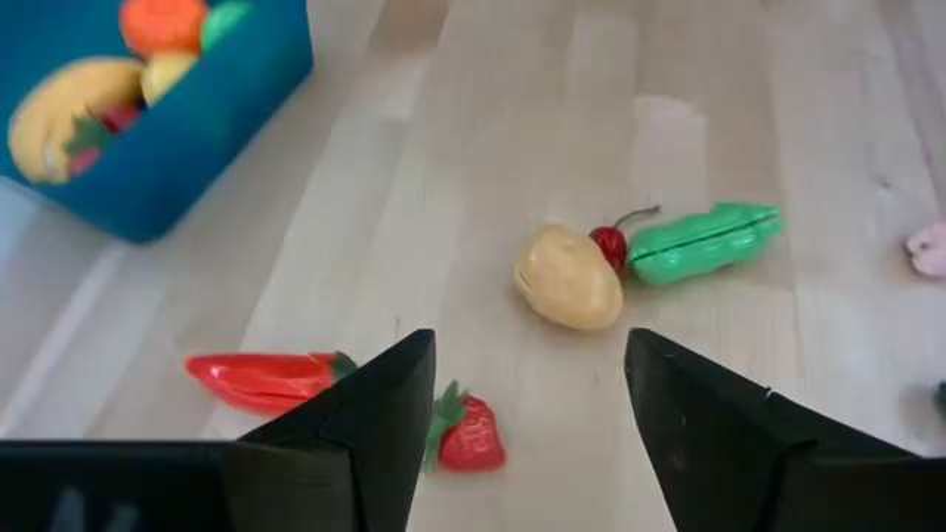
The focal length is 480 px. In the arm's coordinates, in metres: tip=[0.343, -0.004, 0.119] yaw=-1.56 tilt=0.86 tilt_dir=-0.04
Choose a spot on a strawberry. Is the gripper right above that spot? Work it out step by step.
Strawberry: pixel (472, 435)
Where the gripper would land: (487, 435)
Error right in the picture ≈ -0.007 m
Error up in the picture ≈ 0.000 m
Picture right, in the arm's axes = (cos(yaw), sin(yaw)) = (cos(-1.56), sin(-1.56)) = (0.011, -1.000)
Picture up, in the arm's axes = (-sin(yaw), cos(yaw)) = (1.000, 0.011)
Move = error right · picture right + error up · picture up = -0.007 · (0.011, -1.000) + 0.000 · (1.000, 0.011) = (0.000, 0.007) m
Target = tip + move = (0.343, -0.004) + (0.000, 0.007) = (0.343, 0.003) m
Distance to move = √(0.000² + 0.007²) = 0.007 m
Lined up (within 0.02 m)? 0.007 < 0.02, so yes
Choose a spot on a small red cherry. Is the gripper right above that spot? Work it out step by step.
Small red cherry: pixel (609, 243)
Where the gripper would land: (487, 435)
Error right in the picture ≈ 0.063 m
Error up in the picture ≈ 0.096 m
Picture right, in the arm's axes = (cos(yaw), sin(yaw)) = (cos(-1.56), sin(-1.56)) = (0.011, -1.000)
Picture up, in the arm's axes = (-sin(yaw), cos(yaw)) = (1.000, 0.011)
Move = error right · picture right + error up · picture up = 0.063 · (0.011, -1.000) + 0.096 · (1.000, 0.011) = (0.097, -0.062) m
Target = tip + move = (0.343, -0.004) + (0.097, -0.062) = (0.440, -0.066) m
Distance to move = √(0.097² + (-0.062)²) = 0.115 m
Lined up (within 0.02 m)? 0.115 ≥ 0.02, so no
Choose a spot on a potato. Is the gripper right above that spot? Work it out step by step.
Potato: pixel (569, 277)
Where the gripper would land: (487, 435)
Error right in the picture ≈ 0.037 m
Error up in the picture ≈ 0.069 m
Picture right, in the arm's axes = (cos(yaw), sin(yaw)) = (cos(-1.56), sin(-1.56)) = (0.011, -1.000)
Picture up, in the arm's axes = (-sin(yaw), cos(yaw)) = (1.000, 0.011)
Move = error right · picture right + error up · picture up = 0.037 · (0.011, -1.000) + 0.069 · (1.000, 0.011) = (0.069, -0.036) m
Target = tip + move = (0.343, -0.004) + (0.069, -0.036) = (0.412, -0.040) m
Distance to move = √(0.069² + (-0.036)²) = 0.078 m
Lined up (within 0.02 m)? 0.078 ≥ 0.02, so no
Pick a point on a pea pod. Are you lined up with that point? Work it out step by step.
Pea pod: pixel (704, 243)
Where the gripper would land: (487, 435)
Error right in the picture ≈ 0.108 m
Error up in the picture ≈ 0.092 m
Picture right, in the arm's axes = (cos(yaw), sin(yaw)) = (cos(-1.56), sin(-1.56)) = (0.011, -1.000)
Picture up, in the arm's axes = (-sin(yaw), cos(yaw)) = (1.000, 0.011)
Move = error right · picture right + error up · picture up = 0.108 · (0.011, -1.000) + 0.092 · (1.000, 0.011) = (0.093, -0.107) m
Target = tip + move = (0.343, -0.004) + (0.093, -0.107) = (0.436, -0.111) m
Distance to move = √(0.093² + (-0.107)²) = 0.142 m
Lined up (within 0.02 m)? 0.142 ≥ 0.02, so no
